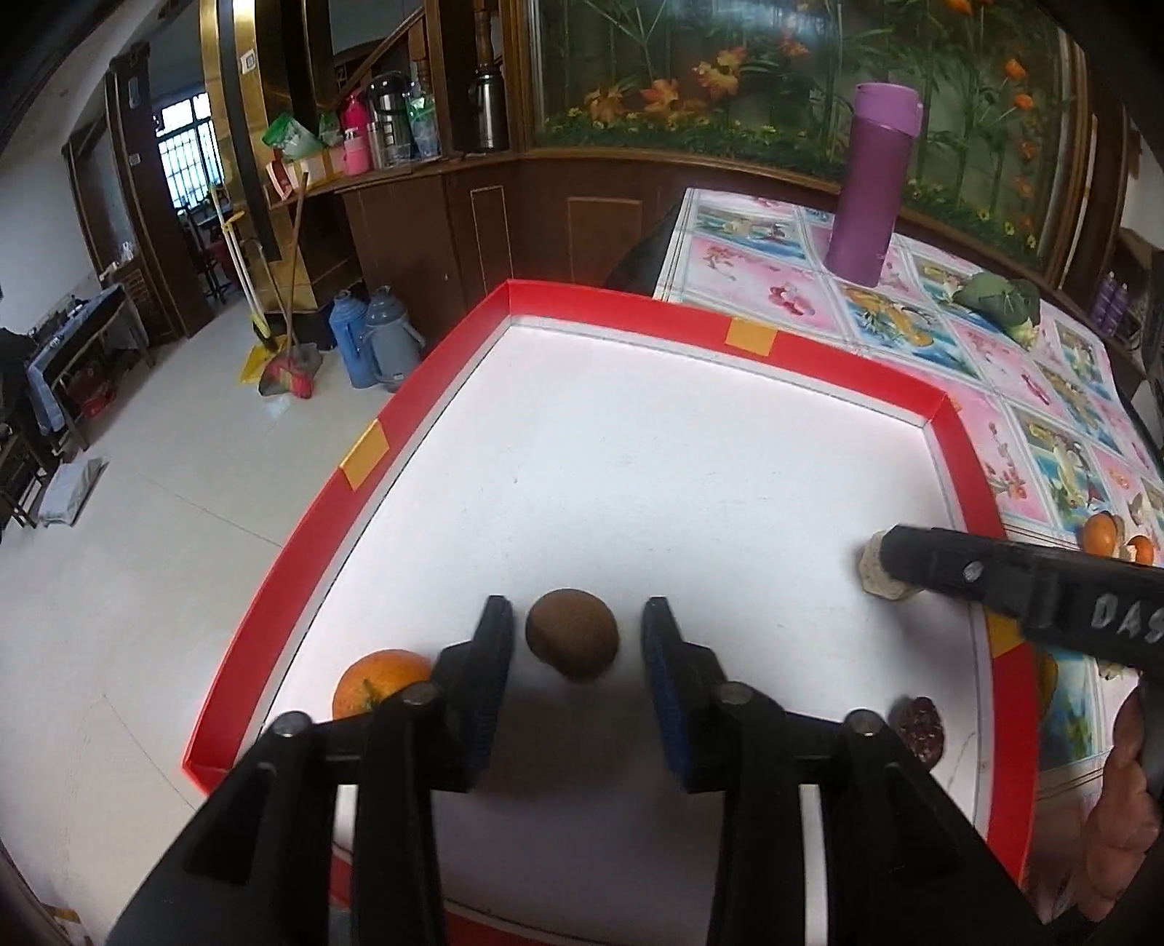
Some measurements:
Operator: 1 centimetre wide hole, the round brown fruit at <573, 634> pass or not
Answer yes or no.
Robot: no
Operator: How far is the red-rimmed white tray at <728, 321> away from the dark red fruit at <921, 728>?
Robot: Just about 19.1 centimetres.
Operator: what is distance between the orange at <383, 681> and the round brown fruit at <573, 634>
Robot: Roughly 4.7 centimetres.
